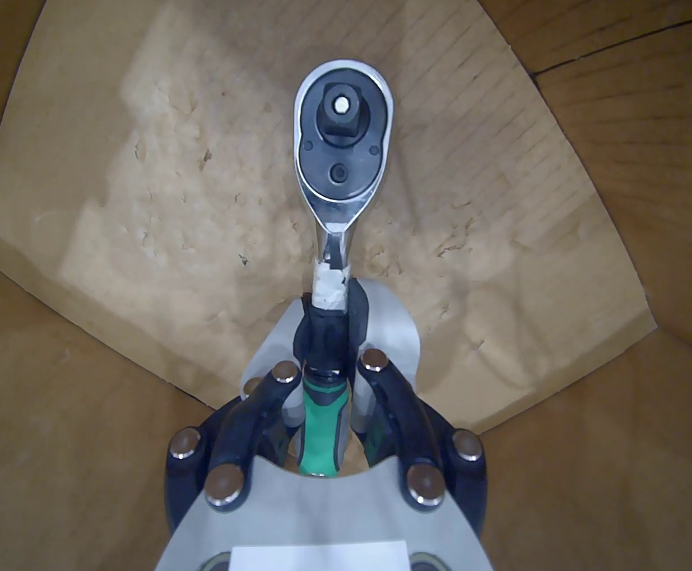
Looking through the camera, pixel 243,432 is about 6.6 centimeters away.
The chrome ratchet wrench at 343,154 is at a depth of 8.3 centimeters.
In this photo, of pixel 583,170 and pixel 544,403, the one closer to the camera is pixel 583,170.
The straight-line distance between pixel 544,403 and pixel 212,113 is 19.9 centimeters.
